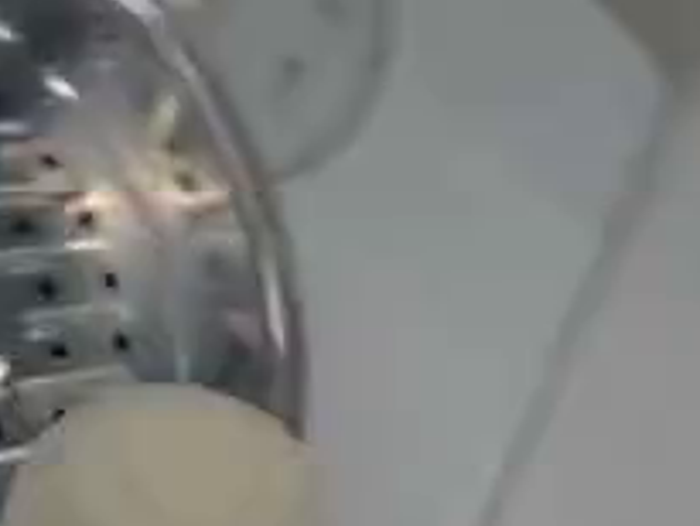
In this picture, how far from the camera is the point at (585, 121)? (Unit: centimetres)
78.6
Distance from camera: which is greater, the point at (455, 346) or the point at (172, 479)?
point at (455, 346)
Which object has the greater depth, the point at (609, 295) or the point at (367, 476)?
point at (609, 295)
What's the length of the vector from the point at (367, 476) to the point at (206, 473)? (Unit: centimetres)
42.9
